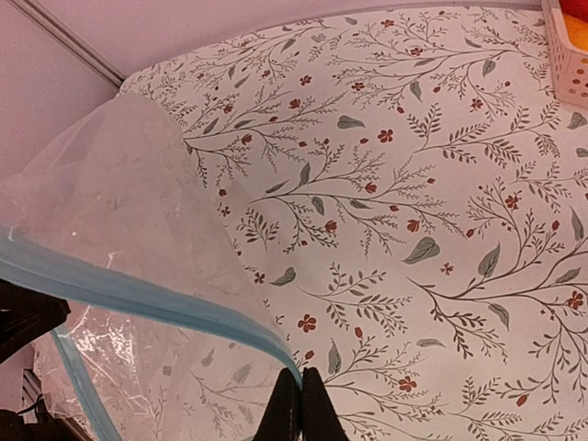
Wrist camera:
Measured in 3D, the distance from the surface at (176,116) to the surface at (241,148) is one hundred seventy millimetres.
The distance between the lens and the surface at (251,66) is four hundred thirty-four millimetres.
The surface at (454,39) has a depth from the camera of three hundred eleven millimetres.
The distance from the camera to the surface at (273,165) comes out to three hundred forty-nine millimetres.
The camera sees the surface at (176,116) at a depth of four hundred sixty-four millimetres.
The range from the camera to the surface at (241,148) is three hundred seventy-nine millimetres.
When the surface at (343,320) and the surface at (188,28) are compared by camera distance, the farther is the surface at (188,28).
